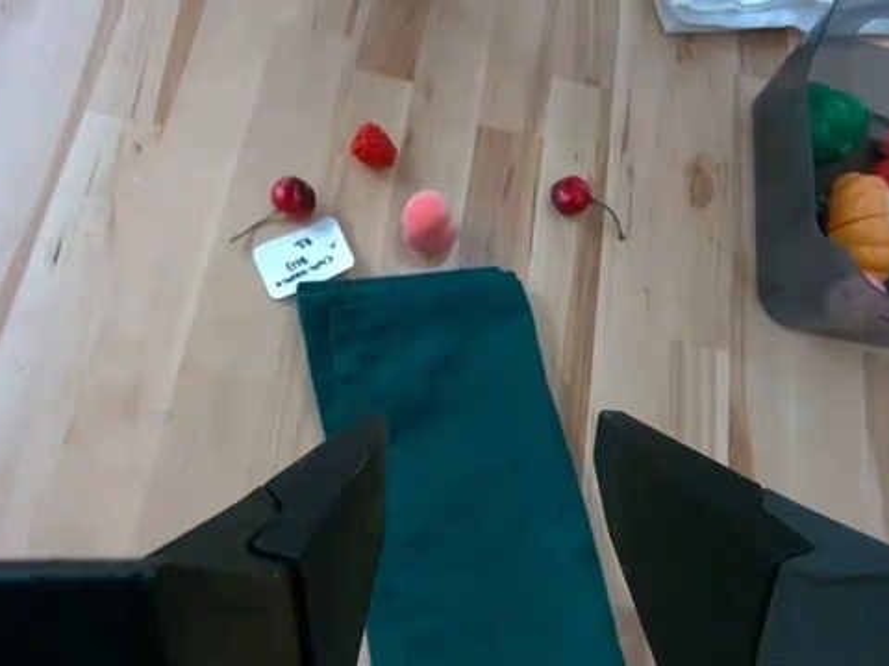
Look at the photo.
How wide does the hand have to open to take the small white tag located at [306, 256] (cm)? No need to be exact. 3 cm
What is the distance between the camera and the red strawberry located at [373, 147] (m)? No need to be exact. 0.34 m
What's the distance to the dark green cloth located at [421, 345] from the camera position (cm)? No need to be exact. 32 cm
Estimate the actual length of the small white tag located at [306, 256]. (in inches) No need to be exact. 2 in
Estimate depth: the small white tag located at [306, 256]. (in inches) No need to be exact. 13 in
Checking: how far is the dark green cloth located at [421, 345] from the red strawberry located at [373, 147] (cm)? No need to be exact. 12 cm
